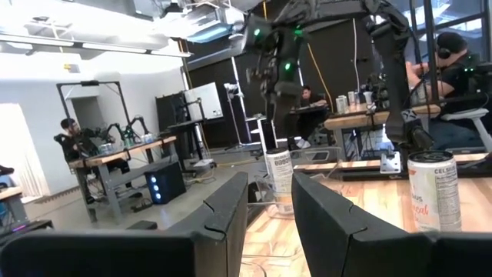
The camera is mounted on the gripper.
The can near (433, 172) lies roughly 13 in from the fingertips.
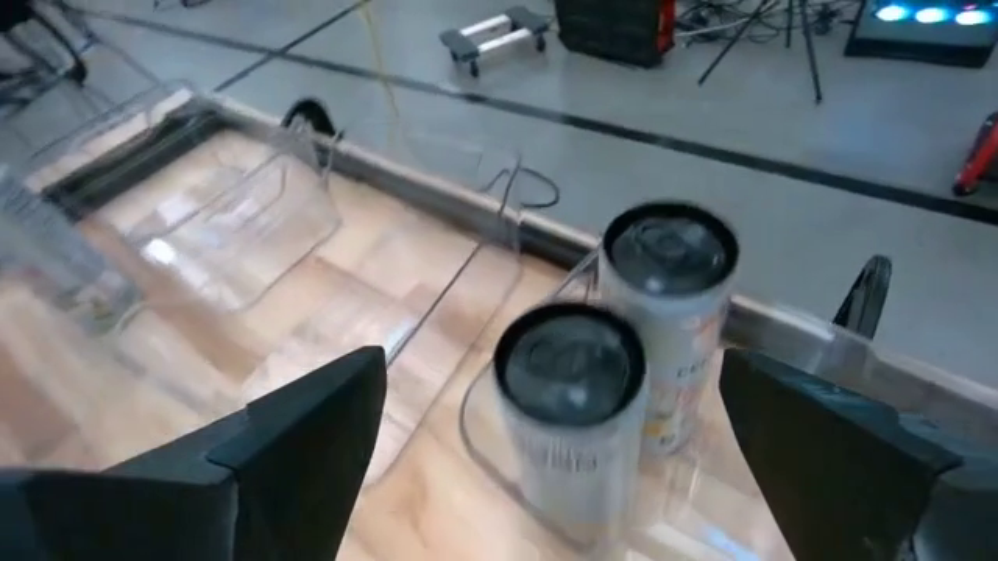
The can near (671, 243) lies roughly 5 in from the fingertips.
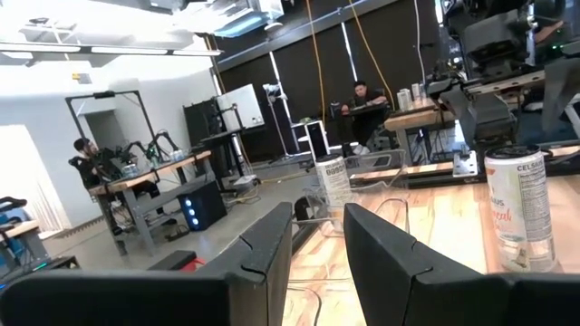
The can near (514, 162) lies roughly 13 in from the fingertips.
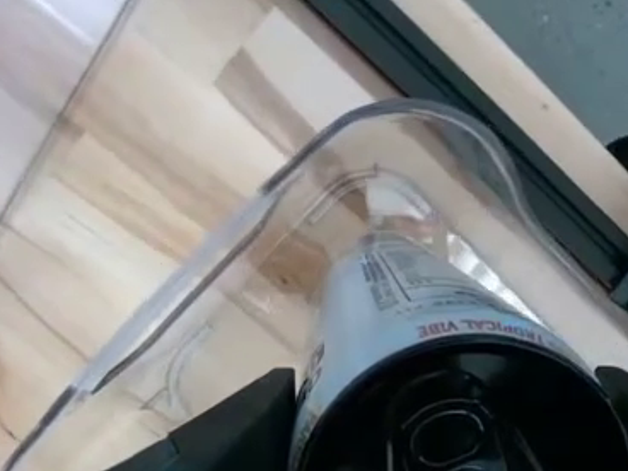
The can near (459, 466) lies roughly 1 in from the fingertips.
